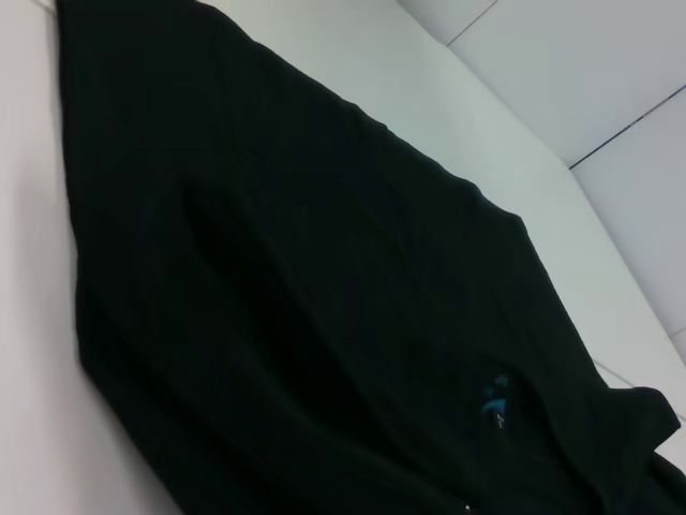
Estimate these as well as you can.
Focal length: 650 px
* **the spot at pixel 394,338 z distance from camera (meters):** 0.36
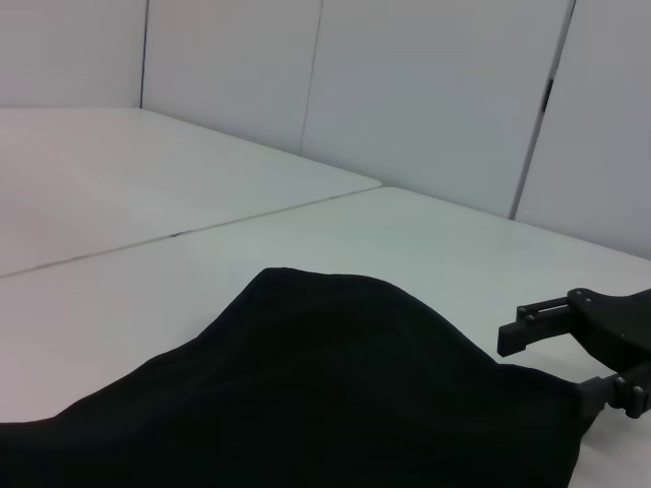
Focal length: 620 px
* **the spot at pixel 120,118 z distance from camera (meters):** 1.12
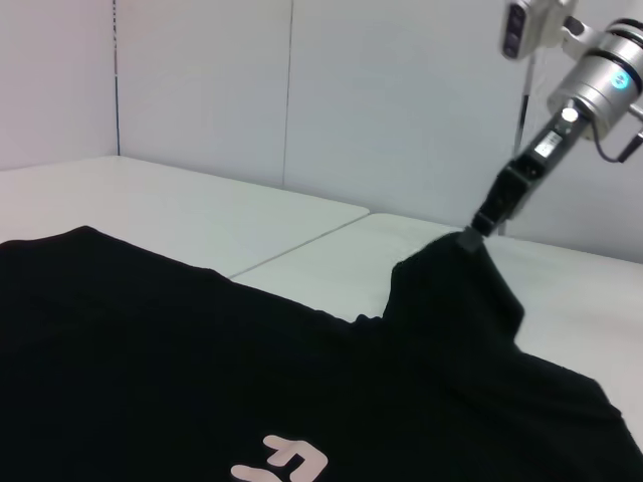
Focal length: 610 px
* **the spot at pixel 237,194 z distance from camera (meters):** 1.02
